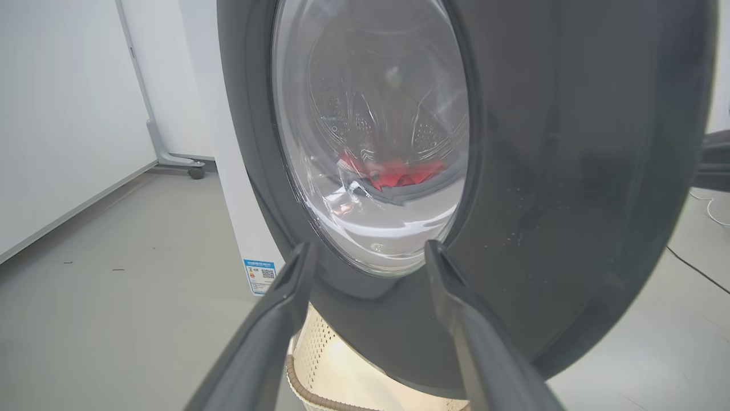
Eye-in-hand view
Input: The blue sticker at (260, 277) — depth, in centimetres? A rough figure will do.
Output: Roughly 55 cm
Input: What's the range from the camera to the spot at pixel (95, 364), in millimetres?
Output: Roughly 465 mm
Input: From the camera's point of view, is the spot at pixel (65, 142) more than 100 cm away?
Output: No
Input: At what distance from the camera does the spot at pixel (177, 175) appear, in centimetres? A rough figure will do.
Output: Roughly 100 cm
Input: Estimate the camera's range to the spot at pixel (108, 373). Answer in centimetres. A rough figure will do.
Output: Roughly 46 cm
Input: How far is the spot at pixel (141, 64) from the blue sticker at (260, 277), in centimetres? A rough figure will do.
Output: Roughly 71 cm
